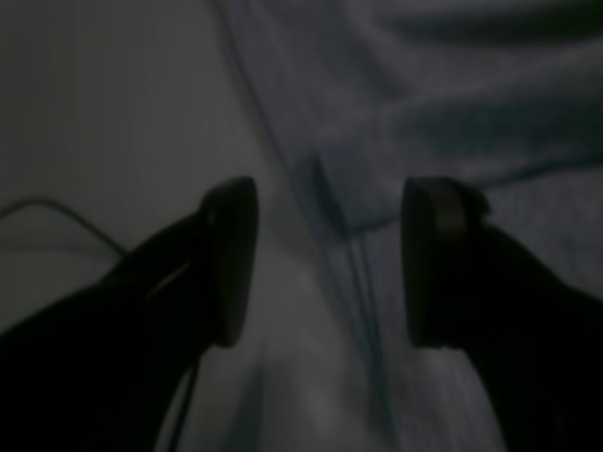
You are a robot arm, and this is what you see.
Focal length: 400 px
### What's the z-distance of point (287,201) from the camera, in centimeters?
Around 17.6 centimeters

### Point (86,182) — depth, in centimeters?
Around 22.9 centimeters

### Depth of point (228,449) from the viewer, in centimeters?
Around 17.2 centimeters

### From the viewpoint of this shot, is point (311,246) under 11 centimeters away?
No

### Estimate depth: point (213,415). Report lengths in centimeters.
Around 17.6 centimeters

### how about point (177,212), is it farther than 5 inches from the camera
Yes

